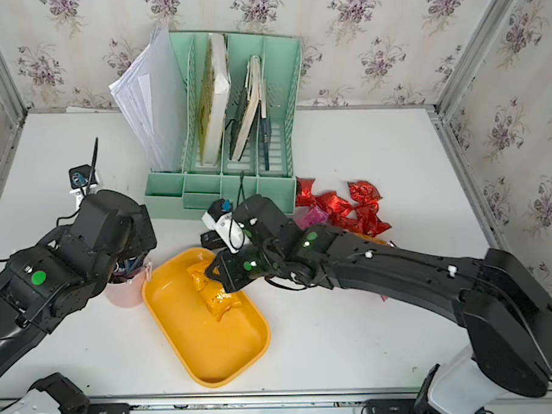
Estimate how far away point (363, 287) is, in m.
0.564
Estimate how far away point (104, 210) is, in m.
0.506
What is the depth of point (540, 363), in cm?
39.7
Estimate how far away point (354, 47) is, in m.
1.142
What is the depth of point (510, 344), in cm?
43.2
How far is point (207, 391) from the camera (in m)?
0.787
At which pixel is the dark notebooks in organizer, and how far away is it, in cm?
(251, 107), 97.7 cm
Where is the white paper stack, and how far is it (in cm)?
(151, 91), 92.0 cm
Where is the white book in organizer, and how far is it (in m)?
(217, 80), 0.909 m
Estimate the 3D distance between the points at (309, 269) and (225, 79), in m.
0.447
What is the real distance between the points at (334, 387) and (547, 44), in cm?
80.3
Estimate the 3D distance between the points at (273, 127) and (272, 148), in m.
0.066
